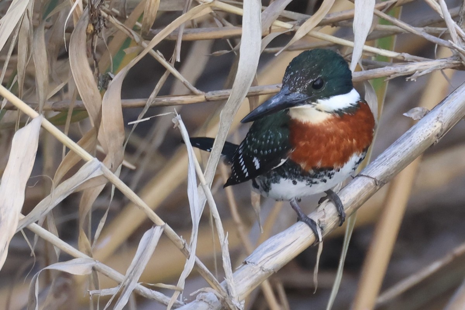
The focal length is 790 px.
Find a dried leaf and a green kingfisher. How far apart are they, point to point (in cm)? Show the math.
Dried leaf: at (84, 71), depth: about 41.0 cm
Green kingfisher: at (303, 134), depth: about 51.3 cm
Difference across the image: about 12.7 cm
Depth difference = 51.3 - 41.0 = 10.3 cm
Total distance = sqrt(difference across the image^2 + depth difference^2) = sqrt(12.7^2 + 10.3^2) = 16.4 cm
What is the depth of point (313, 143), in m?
0.51
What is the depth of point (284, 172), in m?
0.53
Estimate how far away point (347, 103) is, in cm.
51.8
